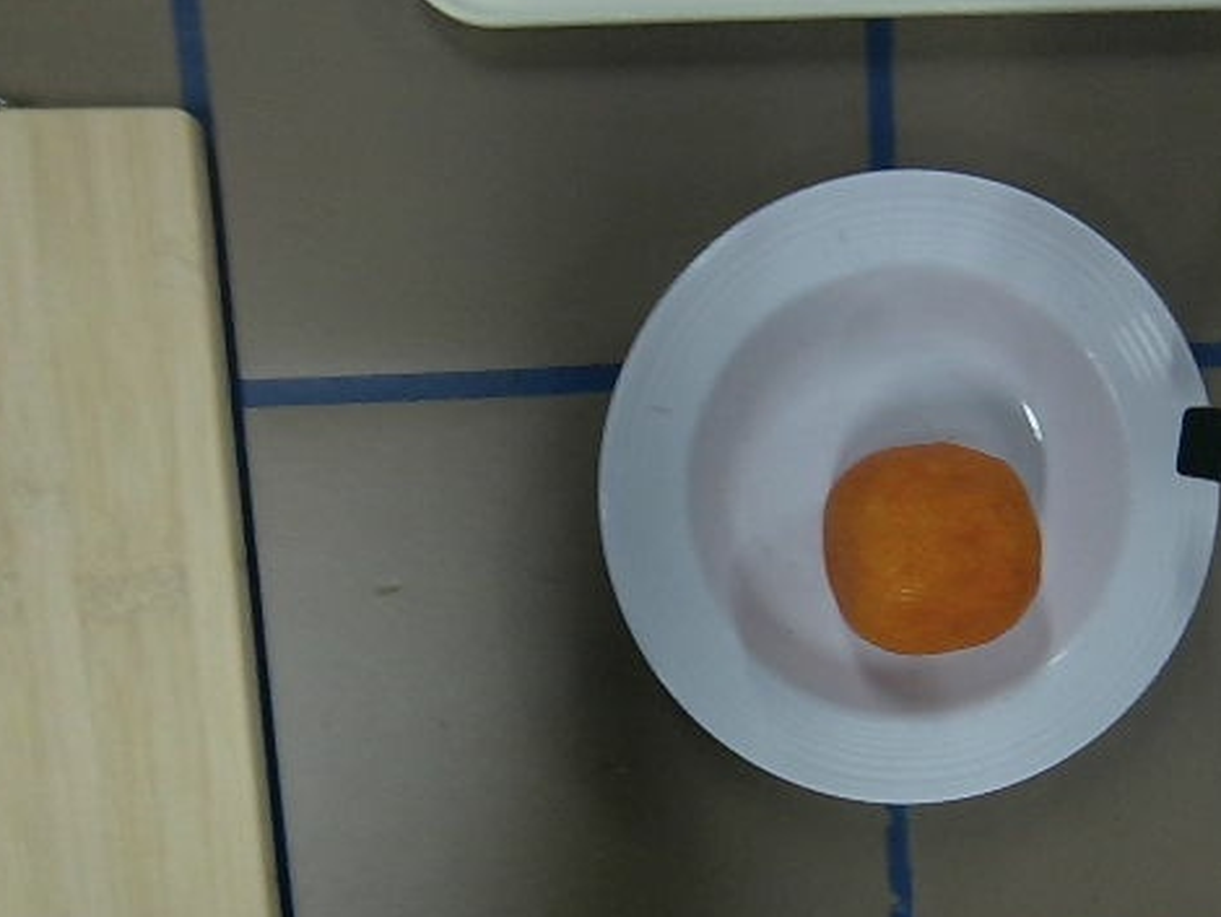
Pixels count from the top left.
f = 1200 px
Input: Can you estimate how wide the orange at (928,526) actually is? Roughly is fine. Reply in plain English.
Output: To grasp the orange at (928,526), the gripper must open about 7 centimeters.
